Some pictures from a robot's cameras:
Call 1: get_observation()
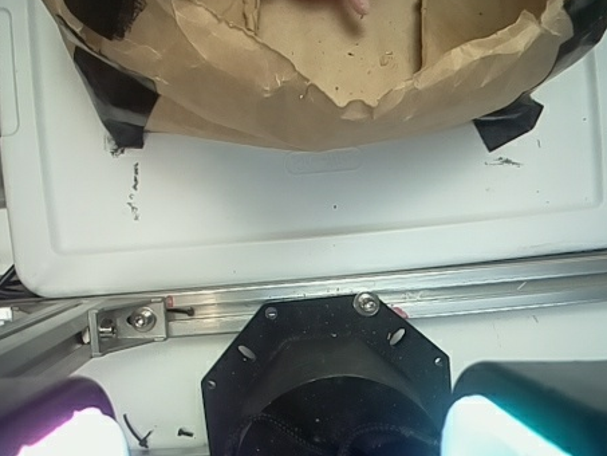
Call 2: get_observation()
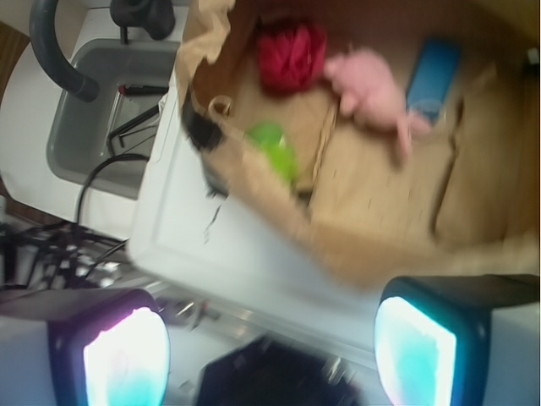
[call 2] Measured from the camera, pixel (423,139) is 9 inches away.
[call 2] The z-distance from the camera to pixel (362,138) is 10 inches.
